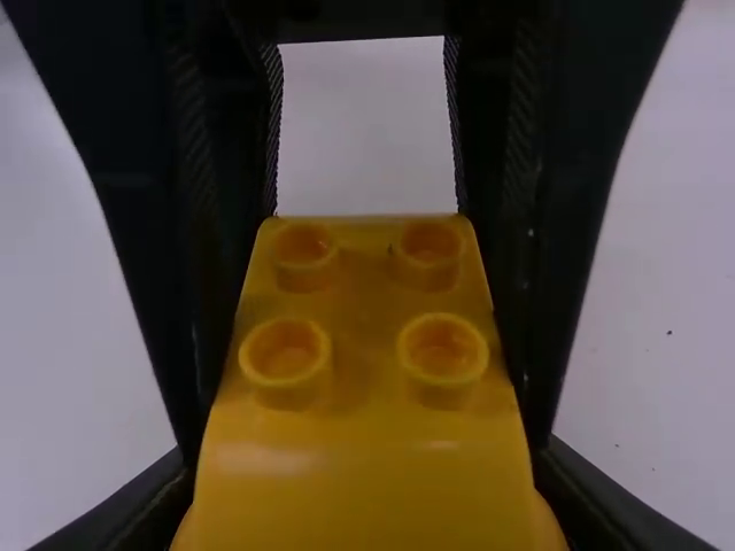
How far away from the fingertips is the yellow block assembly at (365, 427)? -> about 4 centimetres
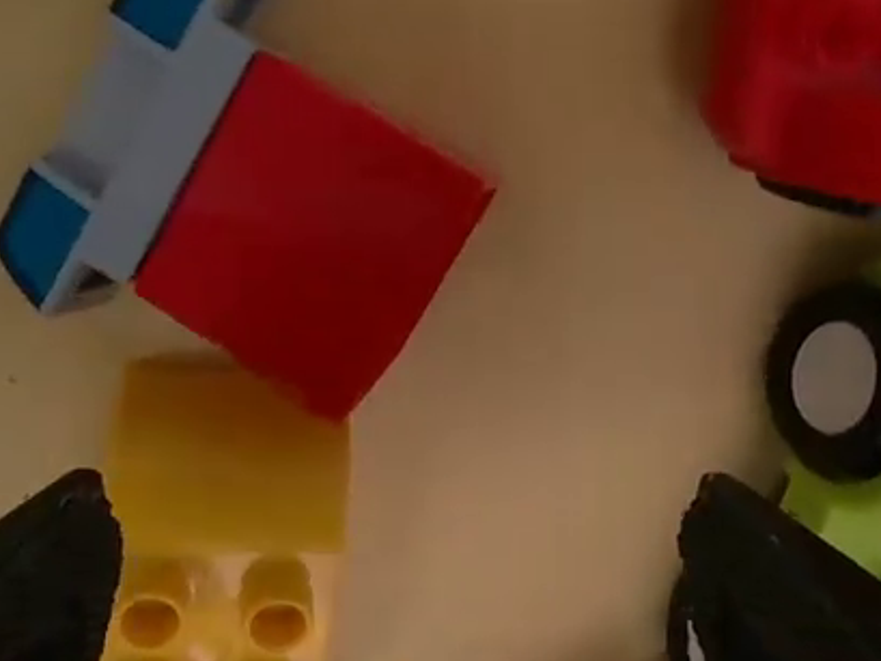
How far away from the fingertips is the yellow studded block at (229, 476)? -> about 3 centimetres
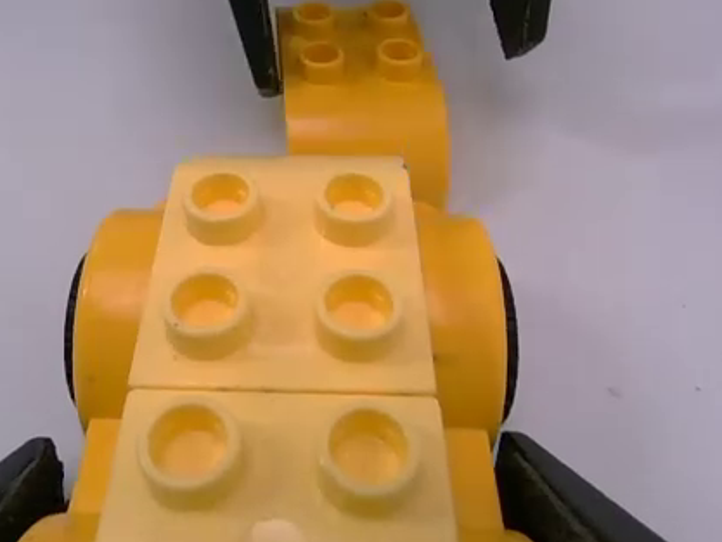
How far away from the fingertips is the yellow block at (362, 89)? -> about 8 centimetres
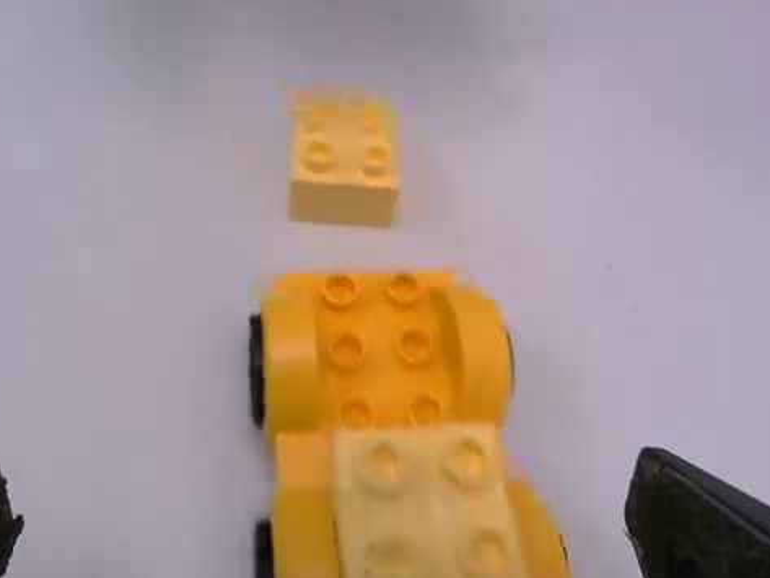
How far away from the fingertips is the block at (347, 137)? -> about 12 centimetres
